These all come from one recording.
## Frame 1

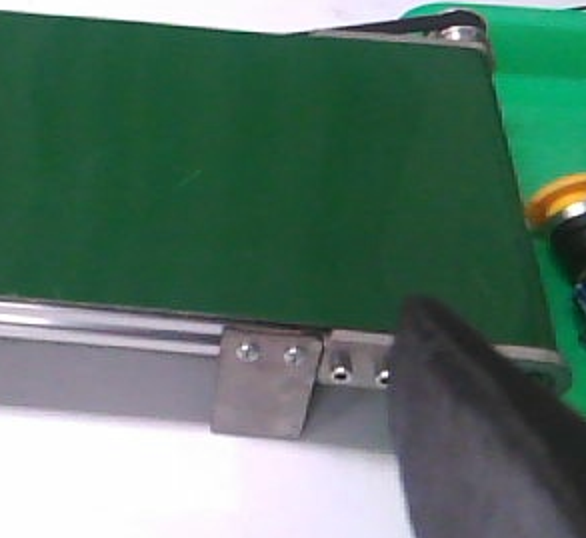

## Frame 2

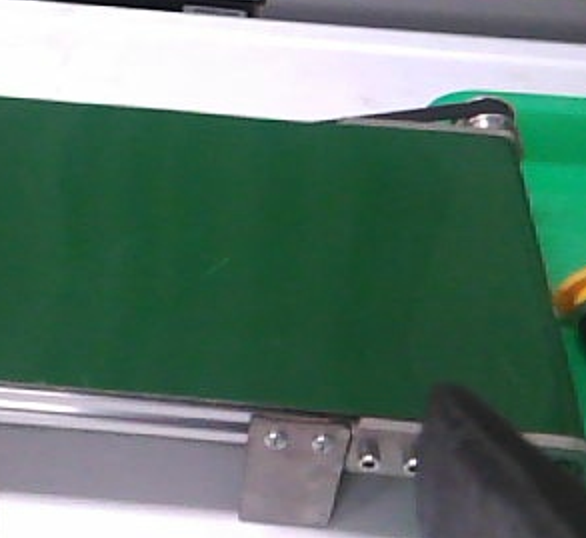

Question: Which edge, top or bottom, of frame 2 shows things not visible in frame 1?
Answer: top

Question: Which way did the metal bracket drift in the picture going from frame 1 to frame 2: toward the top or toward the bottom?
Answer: toward the bottom

